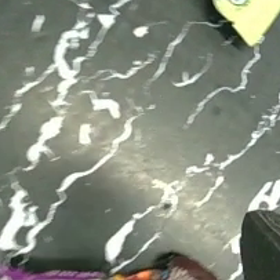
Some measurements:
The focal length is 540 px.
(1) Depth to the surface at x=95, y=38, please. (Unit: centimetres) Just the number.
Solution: 31.6
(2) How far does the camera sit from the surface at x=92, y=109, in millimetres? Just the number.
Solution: 313
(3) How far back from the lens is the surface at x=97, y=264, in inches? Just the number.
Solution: 12.1
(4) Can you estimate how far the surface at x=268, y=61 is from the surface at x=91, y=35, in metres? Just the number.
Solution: 0.105
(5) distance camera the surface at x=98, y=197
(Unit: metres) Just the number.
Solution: 0.310
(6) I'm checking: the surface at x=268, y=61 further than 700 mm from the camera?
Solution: no
